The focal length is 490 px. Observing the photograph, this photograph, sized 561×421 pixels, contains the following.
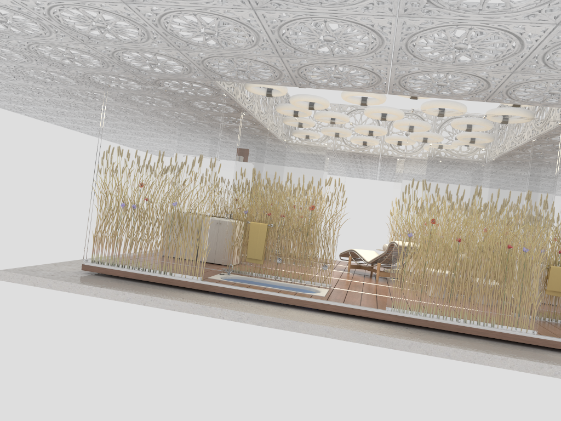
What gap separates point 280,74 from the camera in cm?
611

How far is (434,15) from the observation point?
3.85 metres

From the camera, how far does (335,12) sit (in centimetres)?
404

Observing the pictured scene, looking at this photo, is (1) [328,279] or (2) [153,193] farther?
(1) [328,279]

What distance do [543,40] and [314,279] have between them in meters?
4.66

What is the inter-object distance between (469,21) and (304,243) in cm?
443

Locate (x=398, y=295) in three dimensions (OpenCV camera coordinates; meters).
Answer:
(1.50, 1.08, 6.17)

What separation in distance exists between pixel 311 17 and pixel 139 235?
402 cm

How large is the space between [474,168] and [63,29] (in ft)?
16.7

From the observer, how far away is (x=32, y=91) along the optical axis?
9.63 metres

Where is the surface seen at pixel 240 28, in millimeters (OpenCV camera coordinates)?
(-382, -1750, 4668)

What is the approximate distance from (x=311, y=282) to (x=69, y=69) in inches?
192

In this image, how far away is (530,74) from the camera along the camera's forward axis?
4935 mm

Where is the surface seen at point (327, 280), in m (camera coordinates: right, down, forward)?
(0.74, 1.09, 7.59)

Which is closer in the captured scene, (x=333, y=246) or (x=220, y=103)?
(x=220, y=103)

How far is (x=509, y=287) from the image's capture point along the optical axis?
233 inches

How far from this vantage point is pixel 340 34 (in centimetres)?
450

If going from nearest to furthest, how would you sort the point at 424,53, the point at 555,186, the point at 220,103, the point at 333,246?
1. the point at 424,53
2. the point at 555,186
3. the point at 220,103
4. the point at 333,246

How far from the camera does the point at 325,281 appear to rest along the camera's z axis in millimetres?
7590

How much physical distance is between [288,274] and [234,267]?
0.91 meters

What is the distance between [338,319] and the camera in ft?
20.1

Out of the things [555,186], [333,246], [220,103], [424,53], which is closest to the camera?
[424,53]
